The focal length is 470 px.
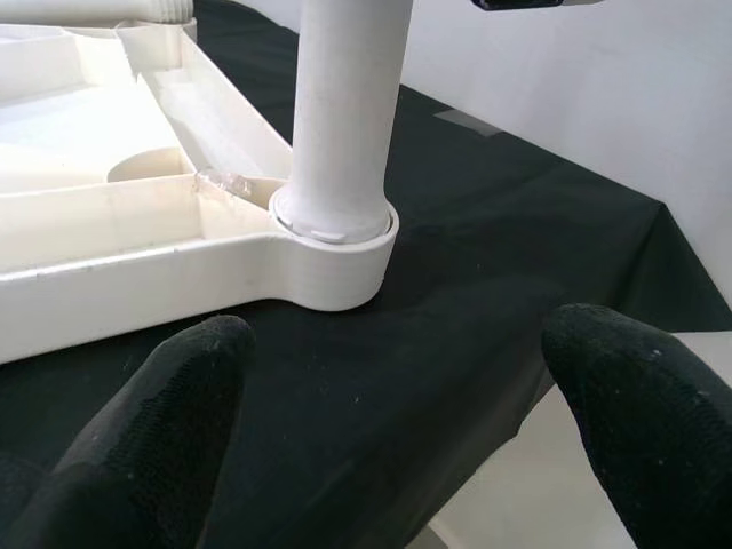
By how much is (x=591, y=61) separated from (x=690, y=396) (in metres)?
0.424

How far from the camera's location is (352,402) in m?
0.195

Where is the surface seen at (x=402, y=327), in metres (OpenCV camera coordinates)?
(0.016, 0.027, 0.232)

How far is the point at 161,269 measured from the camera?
18.2 cm

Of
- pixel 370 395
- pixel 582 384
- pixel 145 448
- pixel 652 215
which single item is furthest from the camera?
pixel 652 215

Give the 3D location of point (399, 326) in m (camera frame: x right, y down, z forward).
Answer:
(0.015, 0.026, 0.232)

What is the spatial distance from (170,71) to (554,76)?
0.354m

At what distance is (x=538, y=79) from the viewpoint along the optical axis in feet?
1.465

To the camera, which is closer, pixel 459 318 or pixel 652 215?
pixel 459 318

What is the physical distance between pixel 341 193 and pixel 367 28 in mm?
68

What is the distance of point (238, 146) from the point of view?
0.330 m

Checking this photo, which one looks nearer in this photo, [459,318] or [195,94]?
[459,318]

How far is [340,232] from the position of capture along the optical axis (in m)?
0.210

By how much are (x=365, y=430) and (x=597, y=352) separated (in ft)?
0.400

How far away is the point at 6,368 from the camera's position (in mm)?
174

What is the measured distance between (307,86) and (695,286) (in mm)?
381

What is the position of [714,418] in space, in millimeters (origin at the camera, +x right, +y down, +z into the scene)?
(46, 19, 62)

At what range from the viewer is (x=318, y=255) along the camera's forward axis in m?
0.207

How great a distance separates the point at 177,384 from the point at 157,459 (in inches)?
0.44

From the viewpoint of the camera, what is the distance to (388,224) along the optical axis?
233 mm

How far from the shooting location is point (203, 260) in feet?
0.623

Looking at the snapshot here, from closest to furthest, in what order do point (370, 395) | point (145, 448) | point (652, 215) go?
point (145, 448)
point (370, 395)
point (652, 215)

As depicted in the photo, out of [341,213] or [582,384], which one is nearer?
[582,384]
